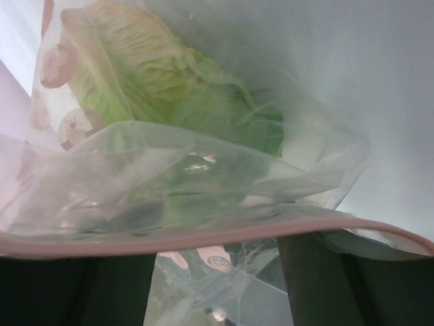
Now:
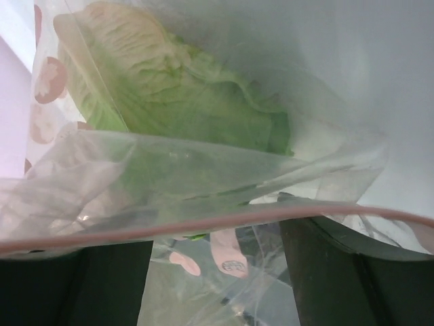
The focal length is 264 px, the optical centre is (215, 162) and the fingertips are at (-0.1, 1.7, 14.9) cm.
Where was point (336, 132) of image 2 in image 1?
[319, 134]
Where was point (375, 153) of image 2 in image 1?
[359, 157]
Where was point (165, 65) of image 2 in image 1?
[172, 65]
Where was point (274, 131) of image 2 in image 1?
[270, 132]
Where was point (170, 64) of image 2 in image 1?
[177, 64]
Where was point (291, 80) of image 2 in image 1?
[280, 83]
